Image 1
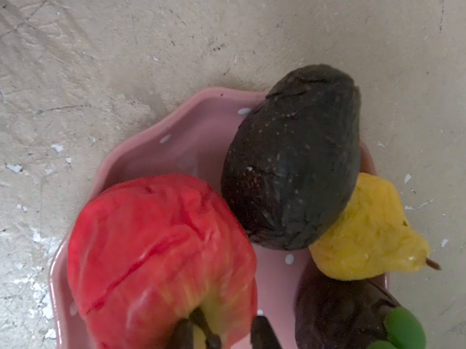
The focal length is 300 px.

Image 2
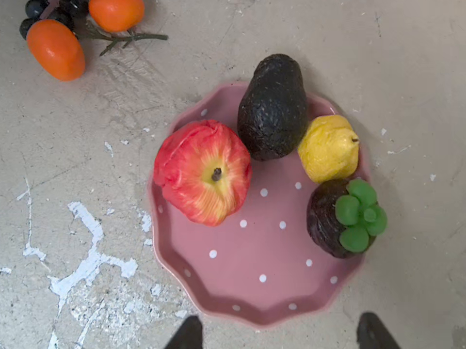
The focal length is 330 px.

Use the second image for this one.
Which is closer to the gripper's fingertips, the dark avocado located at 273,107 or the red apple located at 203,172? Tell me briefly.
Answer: The red apple — that one's closer.
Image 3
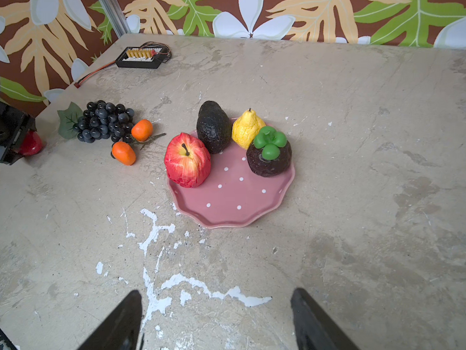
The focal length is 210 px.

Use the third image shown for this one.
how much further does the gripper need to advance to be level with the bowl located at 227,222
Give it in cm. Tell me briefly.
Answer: 18.1 cm ahead.
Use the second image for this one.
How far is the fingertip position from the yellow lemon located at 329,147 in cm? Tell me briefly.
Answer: 18.0 cm, roughly.
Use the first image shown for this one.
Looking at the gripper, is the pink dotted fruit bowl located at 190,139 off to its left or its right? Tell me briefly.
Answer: That's left.
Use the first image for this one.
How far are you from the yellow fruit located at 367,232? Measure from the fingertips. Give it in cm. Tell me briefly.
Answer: 8.9 cm in a straight line.
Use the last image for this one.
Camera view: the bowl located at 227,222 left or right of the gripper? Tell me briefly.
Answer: Hmm, right.
